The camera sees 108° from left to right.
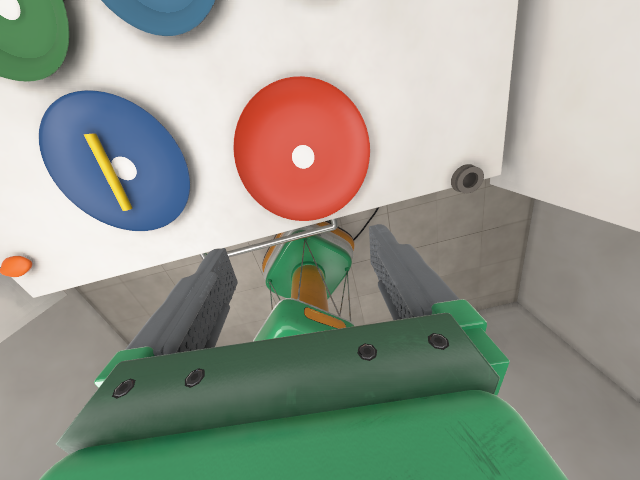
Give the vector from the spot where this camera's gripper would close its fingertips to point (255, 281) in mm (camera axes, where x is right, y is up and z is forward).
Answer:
(-437, -279, 1462)

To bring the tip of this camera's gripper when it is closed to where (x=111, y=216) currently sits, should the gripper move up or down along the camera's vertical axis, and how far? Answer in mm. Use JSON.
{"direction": "up", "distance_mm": 72}

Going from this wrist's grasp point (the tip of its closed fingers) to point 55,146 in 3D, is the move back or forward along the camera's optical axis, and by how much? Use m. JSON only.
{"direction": "forward", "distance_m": 0.379}

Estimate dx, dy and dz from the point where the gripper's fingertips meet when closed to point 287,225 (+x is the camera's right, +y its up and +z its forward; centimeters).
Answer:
(-8.1, 5.2, 51.6)

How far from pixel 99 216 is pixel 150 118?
302mm

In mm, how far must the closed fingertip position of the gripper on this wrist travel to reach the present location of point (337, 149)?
492

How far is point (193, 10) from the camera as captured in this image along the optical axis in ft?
1.45

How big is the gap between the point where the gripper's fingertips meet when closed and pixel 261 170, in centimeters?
49.5

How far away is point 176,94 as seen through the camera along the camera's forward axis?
514 mm

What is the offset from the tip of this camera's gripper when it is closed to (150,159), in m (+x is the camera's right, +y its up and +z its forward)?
(-0.401, 0.206, 0.413)

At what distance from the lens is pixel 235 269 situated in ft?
5.12

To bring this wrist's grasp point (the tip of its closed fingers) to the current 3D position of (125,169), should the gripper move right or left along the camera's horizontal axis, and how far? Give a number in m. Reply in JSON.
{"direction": "left", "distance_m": 0.466}

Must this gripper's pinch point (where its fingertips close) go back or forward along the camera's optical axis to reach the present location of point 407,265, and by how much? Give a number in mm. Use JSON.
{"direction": "back", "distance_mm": 50}

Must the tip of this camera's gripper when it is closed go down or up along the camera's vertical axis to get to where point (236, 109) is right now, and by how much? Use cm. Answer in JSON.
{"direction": "up", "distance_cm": 31.0}

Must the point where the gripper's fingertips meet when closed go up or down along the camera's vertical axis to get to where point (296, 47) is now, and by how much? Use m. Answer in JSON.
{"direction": "up", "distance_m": 0.417}

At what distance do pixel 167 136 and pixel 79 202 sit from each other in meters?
0.30

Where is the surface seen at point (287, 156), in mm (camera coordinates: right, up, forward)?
(-82, 210, 582)

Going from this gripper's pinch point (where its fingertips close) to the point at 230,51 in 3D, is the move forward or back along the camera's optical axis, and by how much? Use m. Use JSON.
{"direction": "forward", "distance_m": 0.334}

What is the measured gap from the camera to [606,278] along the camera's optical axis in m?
1.18

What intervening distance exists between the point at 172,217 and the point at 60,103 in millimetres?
305
